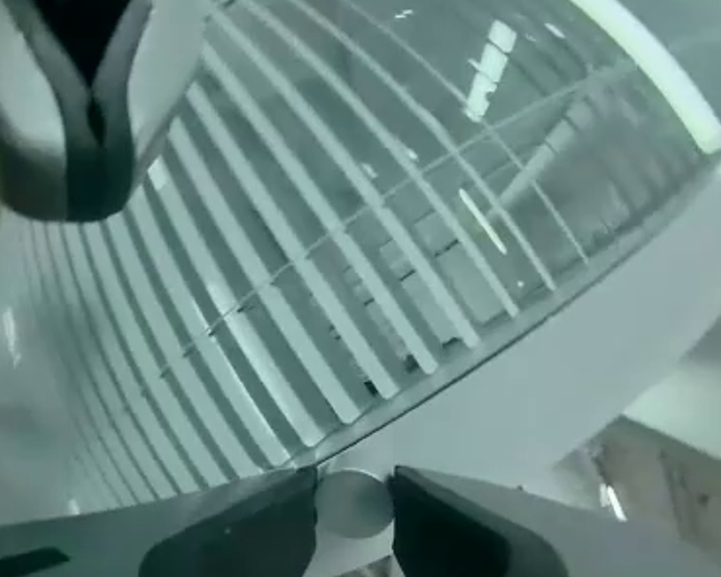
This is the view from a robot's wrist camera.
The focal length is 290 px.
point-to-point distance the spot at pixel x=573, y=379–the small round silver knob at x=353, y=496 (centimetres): 10
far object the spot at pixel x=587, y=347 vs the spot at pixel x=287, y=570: spot at pixel x=587, y=347
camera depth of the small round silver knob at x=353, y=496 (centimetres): 8
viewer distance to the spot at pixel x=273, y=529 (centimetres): 7
